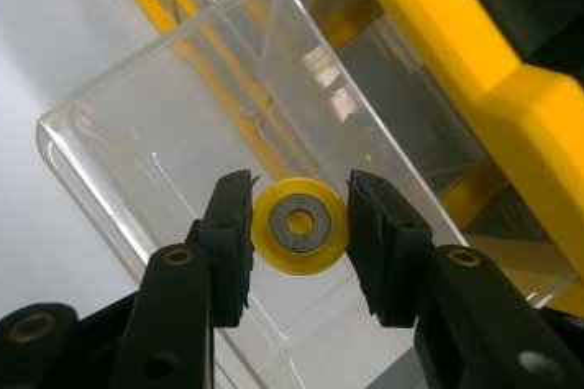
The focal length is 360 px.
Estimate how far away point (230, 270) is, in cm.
7.8
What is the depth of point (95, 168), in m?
0.086
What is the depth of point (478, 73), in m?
0.087
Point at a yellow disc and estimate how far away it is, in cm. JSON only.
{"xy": [299, 232], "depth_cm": 9.1}
